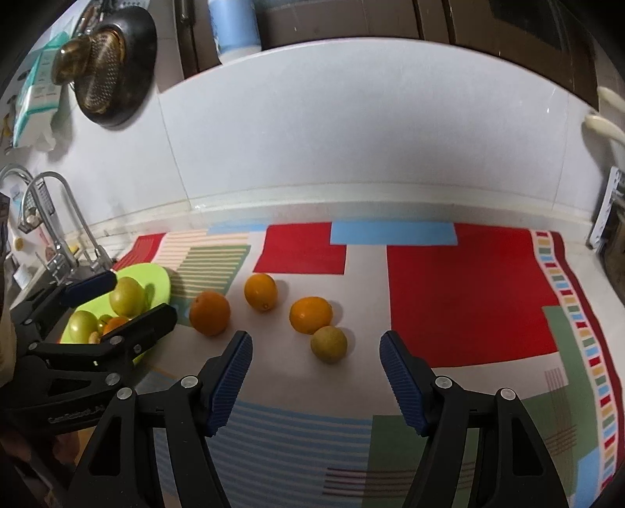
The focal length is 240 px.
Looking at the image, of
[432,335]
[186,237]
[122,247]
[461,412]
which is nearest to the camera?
[461,412]

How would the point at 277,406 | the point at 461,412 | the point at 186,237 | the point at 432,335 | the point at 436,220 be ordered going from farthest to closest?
the point at 186,237, the point at 436,220, the point at 432,335, the point at 277,406, the point at 461,412

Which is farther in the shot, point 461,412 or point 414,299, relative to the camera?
point 414,299

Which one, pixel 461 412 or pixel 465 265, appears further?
pixel 465 265

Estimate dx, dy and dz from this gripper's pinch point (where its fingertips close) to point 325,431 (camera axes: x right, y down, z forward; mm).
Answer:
(6, 73, 7)

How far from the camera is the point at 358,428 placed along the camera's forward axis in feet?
0.442

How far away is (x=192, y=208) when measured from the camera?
354mm

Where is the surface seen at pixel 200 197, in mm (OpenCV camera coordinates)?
(-182, -114, 340)

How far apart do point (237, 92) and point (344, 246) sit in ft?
0.780

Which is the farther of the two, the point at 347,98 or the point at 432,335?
the point at 347,98

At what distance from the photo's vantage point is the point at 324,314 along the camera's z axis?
189 mm

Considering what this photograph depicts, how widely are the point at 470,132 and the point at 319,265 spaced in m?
0.249

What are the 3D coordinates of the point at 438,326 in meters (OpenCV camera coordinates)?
(0.106, 0.050, 0.186)

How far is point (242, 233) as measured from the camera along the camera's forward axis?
327 mm

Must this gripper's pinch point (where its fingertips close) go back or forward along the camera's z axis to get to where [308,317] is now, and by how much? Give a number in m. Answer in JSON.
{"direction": "forward", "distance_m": 0.058}

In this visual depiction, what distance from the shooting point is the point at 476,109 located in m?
0.189

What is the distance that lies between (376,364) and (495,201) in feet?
0.878

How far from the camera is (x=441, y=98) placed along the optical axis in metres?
0.195

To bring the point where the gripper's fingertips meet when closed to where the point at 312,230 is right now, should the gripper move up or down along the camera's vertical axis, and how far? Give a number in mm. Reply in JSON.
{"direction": "up", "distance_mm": 85}

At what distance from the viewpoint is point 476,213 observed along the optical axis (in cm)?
25.9

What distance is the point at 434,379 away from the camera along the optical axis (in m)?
0.074

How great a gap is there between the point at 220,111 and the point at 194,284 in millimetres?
225

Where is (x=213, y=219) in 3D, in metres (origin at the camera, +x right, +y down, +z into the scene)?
(-0.159, -0.076, 0.343)

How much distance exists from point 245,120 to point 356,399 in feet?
1.046

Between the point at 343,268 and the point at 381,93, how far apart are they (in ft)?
0.672

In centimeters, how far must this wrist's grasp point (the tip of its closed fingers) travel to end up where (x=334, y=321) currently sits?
8.2

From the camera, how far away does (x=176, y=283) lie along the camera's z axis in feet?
0.911
